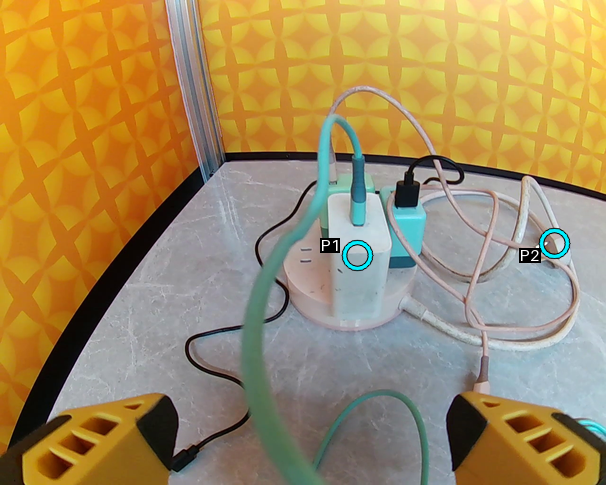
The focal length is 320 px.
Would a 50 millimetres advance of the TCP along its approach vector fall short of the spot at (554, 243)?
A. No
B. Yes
B
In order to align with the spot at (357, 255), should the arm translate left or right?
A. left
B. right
B
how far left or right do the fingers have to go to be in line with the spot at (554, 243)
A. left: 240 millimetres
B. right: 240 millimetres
B
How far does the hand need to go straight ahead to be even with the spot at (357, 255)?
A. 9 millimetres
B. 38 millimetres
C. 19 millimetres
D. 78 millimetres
D
